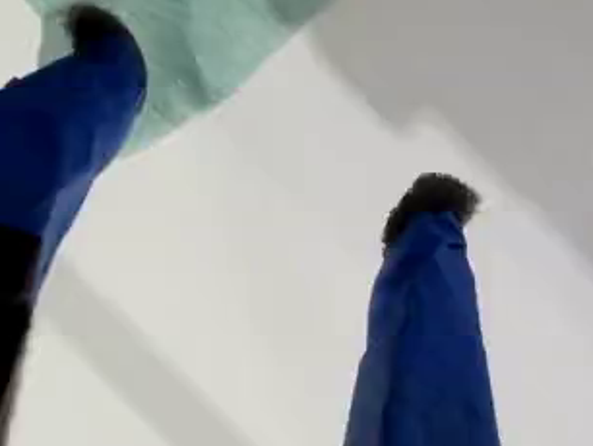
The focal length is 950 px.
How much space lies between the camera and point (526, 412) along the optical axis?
8.90 inches

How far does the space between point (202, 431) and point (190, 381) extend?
2.0 cm

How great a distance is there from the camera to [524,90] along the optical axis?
0.186 meters

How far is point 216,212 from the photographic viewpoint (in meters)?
0.245

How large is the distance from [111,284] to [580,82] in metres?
0.154

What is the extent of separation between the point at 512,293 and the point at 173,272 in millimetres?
98

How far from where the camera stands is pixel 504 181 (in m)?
0.198

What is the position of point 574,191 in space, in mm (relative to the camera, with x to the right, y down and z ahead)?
(57, -7, 190)

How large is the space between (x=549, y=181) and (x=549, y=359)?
47mm

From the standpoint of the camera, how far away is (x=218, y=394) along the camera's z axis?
0.929 ft

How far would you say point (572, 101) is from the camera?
182 millimetres

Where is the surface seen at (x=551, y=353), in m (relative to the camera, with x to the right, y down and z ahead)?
(0.059, 0.030, 0.214)

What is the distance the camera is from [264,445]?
284 millimetres

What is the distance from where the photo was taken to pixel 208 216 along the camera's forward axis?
0.811 feet

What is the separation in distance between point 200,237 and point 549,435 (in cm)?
10.3

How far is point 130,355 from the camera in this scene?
293mm

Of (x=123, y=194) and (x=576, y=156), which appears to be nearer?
(x=576, y=156)

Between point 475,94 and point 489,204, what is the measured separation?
0.99 inches

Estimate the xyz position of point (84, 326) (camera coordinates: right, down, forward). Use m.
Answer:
(-0.064, 0.032, 0.297)
